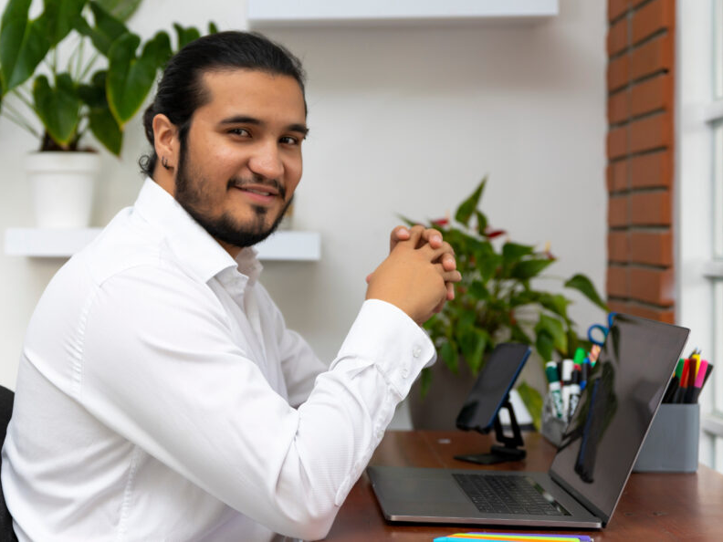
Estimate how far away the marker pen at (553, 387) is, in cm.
164.4
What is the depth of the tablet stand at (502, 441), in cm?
159.3
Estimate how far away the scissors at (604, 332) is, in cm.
163.8
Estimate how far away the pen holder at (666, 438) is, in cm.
145.7
